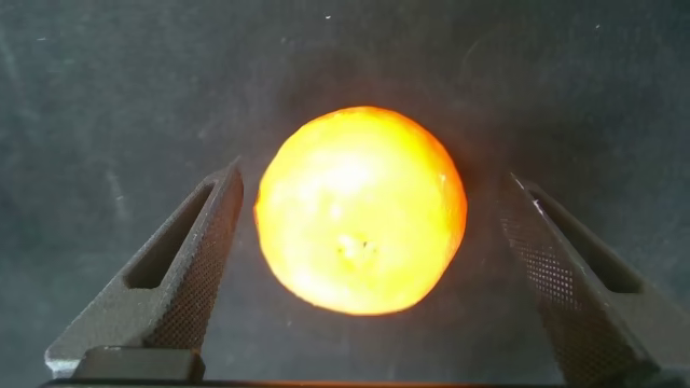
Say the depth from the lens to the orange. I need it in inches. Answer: 4.0 inches
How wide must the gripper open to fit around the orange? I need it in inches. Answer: 2.6 inches
